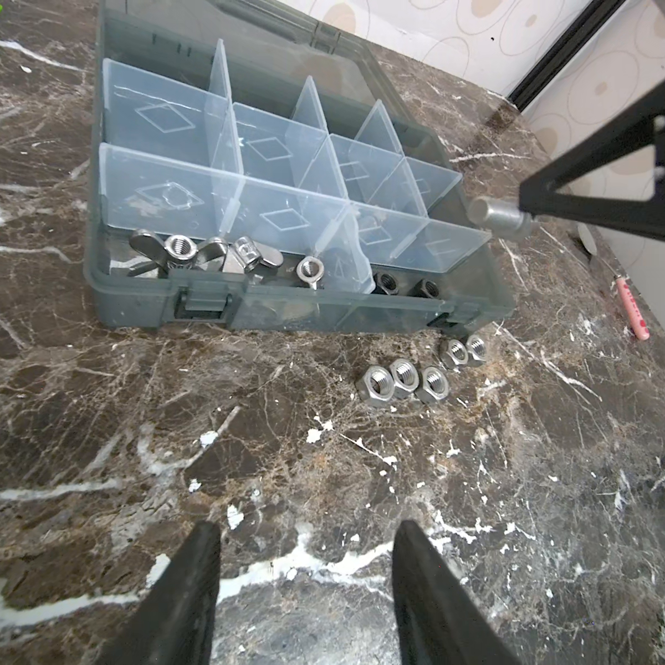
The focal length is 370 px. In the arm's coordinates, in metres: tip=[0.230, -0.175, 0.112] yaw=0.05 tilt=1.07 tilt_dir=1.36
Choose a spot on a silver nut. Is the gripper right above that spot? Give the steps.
Silver nut: at (377, 384)
Where the gripper would land: (205, 562)
Offset right in the image: about 0.108 m
Offset up in the image: about 0.103 m
Image right, in the arm's axes = (cos(yaw), sin(yaw)) = (cos(0.05), sin(0.05)) = (0.999, 0.050)
Image up, in the arm's axes = (-sin(yaw), cos(yaw)) = (-0.050, 0.999)
Move = offset right * image right + offset up * image up = 0.108 * (0.999, 0.050) + 0.103 * (-0.050, 0.999) = (0.103, 0.108) m
New position = tip + move = (0.230, -0.175) + (0.103, 0.108) = (0.333, -0.067) m
Distance to move = sqrt(0.103^2 + 0.108^2) = 0.149 m
Lined up (within 0.02 m)? 0.149 >= 0.02, so no
